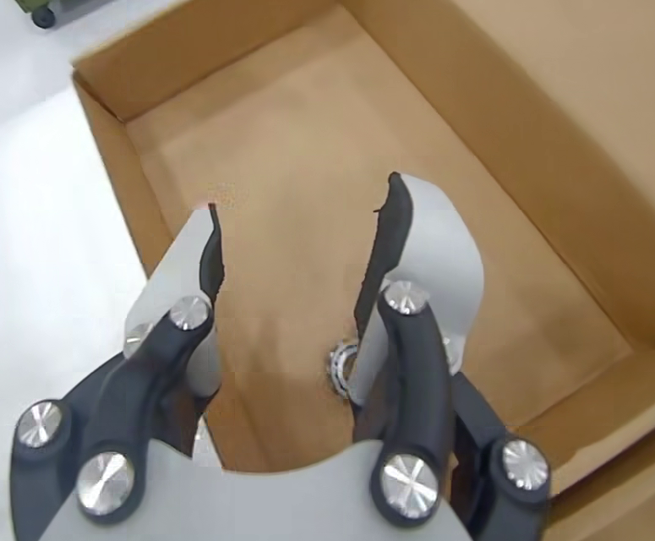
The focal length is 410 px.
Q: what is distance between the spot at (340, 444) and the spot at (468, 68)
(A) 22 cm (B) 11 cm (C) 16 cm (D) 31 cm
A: A
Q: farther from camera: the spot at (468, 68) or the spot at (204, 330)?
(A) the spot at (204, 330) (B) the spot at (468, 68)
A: B
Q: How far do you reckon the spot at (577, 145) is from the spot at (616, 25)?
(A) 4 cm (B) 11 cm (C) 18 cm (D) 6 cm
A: D
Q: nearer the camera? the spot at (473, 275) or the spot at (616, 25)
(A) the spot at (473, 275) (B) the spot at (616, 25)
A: A
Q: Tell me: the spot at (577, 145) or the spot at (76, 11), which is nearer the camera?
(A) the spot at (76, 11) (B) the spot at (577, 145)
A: B
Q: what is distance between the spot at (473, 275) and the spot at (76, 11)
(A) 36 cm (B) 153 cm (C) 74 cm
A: B
